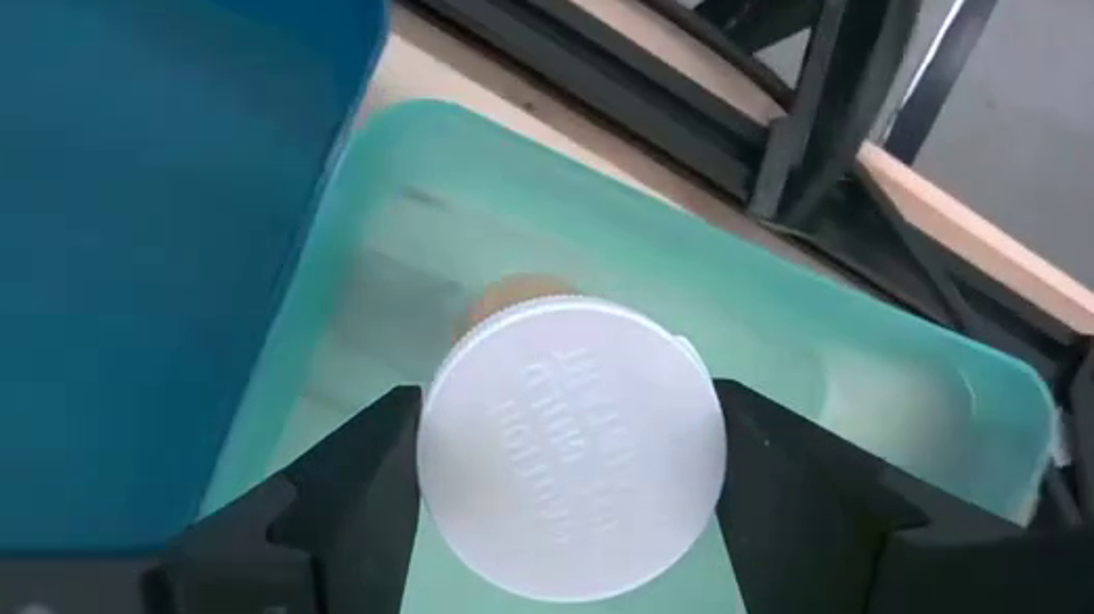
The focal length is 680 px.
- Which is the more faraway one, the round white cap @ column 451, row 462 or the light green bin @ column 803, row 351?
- The light green bin
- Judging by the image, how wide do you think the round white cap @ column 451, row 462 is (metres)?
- Roughly 0.044 metres
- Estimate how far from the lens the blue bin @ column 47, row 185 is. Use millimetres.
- Roughly 182 millimetres
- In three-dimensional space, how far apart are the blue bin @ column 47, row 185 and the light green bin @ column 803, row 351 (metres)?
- Roughly 0.236 metres
